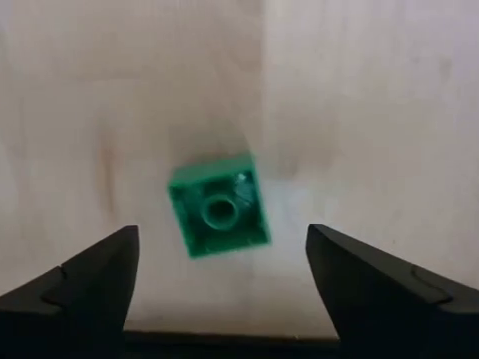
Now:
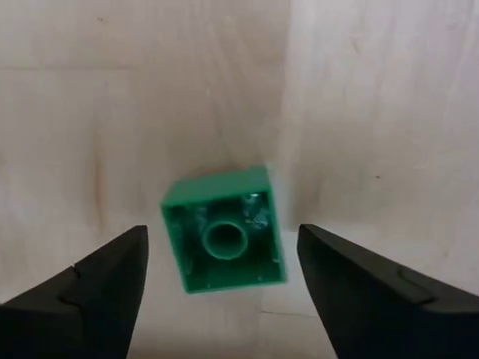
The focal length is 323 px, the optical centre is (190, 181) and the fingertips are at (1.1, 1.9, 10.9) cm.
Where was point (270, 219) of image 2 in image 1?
[256, 193]
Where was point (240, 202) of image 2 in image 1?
[230, 181]
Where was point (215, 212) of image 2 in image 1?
[210, 190]
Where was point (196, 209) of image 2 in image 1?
[195, 189]
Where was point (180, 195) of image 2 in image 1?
[181, 179]
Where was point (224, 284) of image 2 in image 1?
[220, 248]
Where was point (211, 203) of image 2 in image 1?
[207, 183]
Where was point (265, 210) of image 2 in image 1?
[251, 186]
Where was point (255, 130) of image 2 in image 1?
[240, 121]
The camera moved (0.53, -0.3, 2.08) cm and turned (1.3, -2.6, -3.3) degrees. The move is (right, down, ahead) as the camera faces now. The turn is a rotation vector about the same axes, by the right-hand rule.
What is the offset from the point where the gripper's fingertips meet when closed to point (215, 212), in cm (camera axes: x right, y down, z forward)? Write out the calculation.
Same point in image 1: (210, 190)
Lens distortion: small
With the camera's turn undone = (210, 190) rotated by (-1.3, 2.6, 3.3) degrees = (224, 199)
Disparity in y = 199 - 212 = -13 px
Pixels from centre = 199 - 181 = 18 px
Depth = (focal length * move down - pixels from centre * move ahead) / disparity = (323 * (-0.3) - 18 * 2.08) / (-13) = (-96.9 - 37.44) / (-13) = -134.34 / (-13) = 10.3 cm
Right of the camera = (x - centre x) * depth / focal length = (215 - 190) * 10.3 / 323 = 0.8 cm
Down from the camera = (y - centre y) * depth / focal length = (212 - 181) * 10.3 / 323 = 1.0 cm
Offset = (right, down, depth) - fingertips = (0.8, 1.0, 10.3) - (1.1, 1.9, 10.9) = (-0.3, -0.9, -0.6) cm
Would closing now pinch that exact spot? maybe
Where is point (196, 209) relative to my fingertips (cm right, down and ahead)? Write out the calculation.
Same point in image 1: (195, 189)
Lens distortion: small
With the camera's turn undone = (195, 189) rotated by (-1.3, 2.6, 3.3) degrees = (209, 197)
Disparity in x = 209 - 196 = 13 px
Pixels from centre = 209 - 190 = 19 px
Depth = (focal length * move right - pixels from centre * move ahead) / disparity = (323 * 0.53 - 19 * 2.08) / 13 = (171.19 - 39.52) / 13 = 131.67 / 13 = 10.1 cm
Right of the camera = (x - centre x) * depth / focal length = (196 - 190) * 10.1 / 323 = 0.2 cm
Down from the camera = (y - centre y) * depth / focal length = (209 - 181) * 10.1 / 323 = 0.9 cm
Offset = (right, down, depth) - fingertips = (0.2, 0.9, 10.1) - (1.1, 1.9, 10.9) = (-0.9, -1.0, -0.8) cm
Would closing now pinch that exact spot? maybe
